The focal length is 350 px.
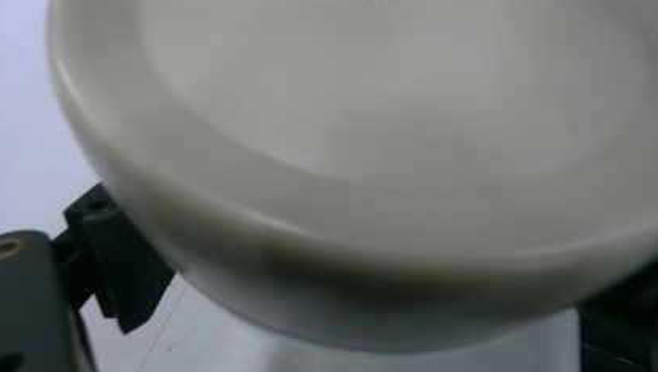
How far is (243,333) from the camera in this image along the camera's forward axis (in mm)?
172

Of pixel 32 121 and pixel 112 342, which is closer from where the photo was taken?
pixel 112 342

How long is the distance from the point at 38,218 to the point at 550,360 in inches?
11.23

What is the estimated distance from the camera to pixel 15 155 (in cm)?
21.3

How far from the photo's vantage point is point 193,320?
0.174 m

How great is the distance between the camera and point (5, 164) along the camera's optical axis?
0.210 m

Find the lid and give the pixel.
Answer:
(375, 153)

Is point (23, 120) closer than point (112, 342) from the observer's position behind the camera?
No

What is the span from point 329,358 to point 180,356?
0.237 ft

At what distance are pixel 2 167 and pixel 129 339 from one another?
138mm

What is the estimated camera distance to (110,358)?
0.541 feet

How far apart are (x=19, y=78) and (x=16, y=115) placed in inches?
1.35

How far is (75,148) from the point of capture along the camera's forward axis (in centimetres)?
21.8

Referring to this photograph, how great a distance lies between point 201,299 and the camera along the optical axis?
0.587 ft

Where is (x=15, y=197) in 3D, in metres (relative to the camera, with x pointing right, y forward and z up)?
(-0.183, 0.200, -0.007)

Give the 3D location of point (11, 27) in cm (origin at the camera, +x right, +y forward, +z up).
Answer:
(-24.7, 26.9, 12.3)

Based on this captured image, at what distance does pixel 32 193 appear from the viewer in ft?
0.664
